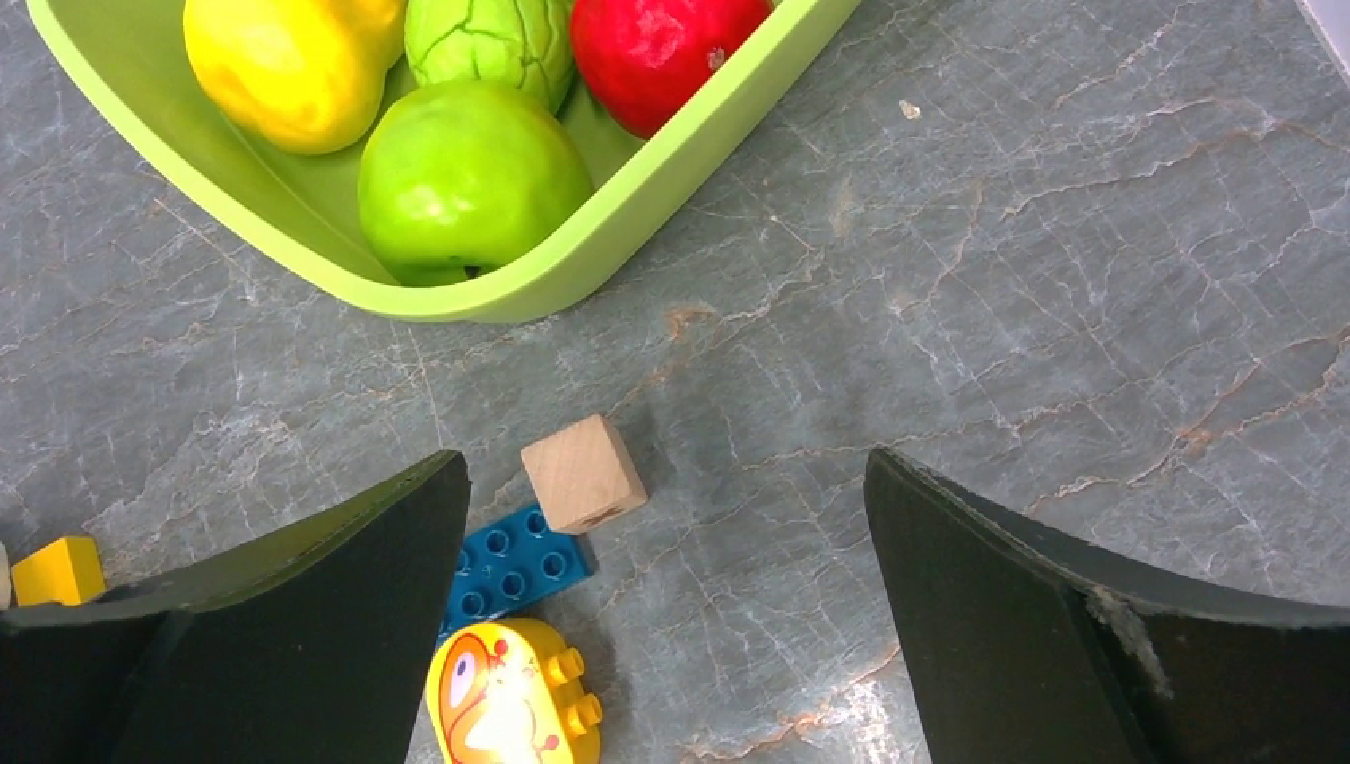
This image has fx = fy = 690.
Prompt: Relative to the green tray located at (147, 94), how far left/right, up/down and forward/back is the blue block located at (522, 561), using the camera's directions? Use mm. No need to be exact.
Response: right: 145; down: 172; back: 13

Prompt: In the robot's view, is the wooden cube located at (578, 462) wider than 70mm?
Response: nope

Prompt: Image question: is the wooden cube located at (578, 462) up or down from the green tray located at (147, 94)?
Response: down

